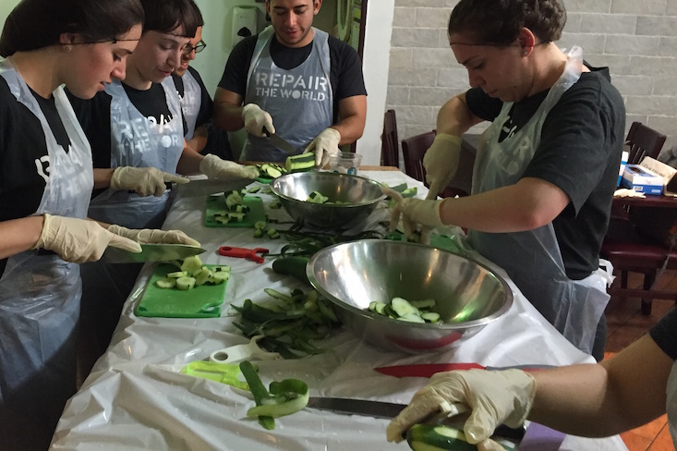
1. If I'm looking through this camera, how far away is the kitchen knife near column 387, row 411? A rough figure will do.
I'd estimate 1.2 m.
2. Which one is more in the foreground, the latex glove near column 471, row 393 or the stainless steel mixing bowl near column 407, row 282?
The latex glove is closer to the camera.
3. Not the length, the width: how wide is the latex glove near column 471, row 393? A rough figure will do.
That'd be about 0.1 m.
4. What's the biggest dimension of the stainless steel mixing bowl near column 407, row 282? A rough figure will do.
About 0.4 m, I think.
